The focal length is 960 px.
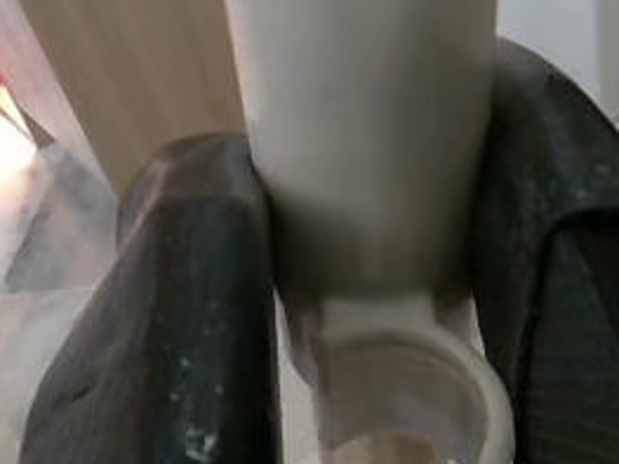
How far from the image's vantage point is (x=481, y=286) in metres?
0.085

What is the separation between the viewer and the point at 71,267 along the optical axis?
1362 mm

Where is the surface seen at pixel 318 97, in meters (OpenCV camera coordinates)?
(0.001, -0.010, 0.073)

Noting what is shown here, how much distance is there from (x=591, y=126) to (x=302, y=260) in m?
0.027

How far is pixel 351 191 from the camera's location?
0.256 feet

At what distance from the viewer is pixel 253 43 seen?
75 millimetres

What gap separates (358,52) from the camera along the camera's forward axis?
0.070m

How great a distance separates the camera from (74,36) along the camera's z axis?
3.807ft

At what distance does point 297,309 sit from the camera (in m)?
0.088

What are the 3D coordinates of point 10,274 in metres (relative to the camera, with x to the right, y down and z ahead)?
(-0.438, 0.062, 1.392)

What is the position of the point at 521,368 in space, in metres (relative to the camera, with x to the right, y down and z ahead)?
(0.017, 0.011, 0.078)

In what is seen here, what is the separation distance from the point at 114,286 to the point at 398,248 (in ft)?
0.081

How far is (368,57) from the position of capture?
70 millimetres

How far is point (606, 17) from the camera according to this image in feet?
3.350
